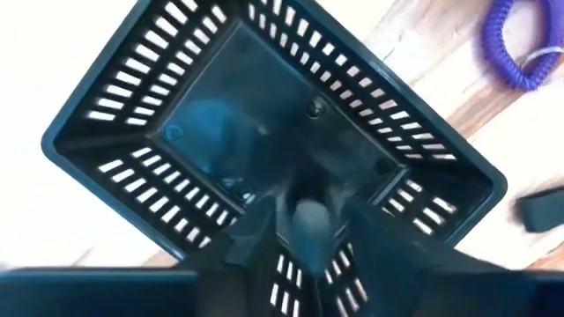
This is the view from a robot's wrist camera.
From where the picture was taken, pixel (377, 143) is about 16.1 cm away.
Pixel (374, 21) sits 15.4 cm from the camera.
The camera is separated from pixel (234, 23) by 15.0 cm.
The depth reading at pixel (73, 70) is 16.0 cm.
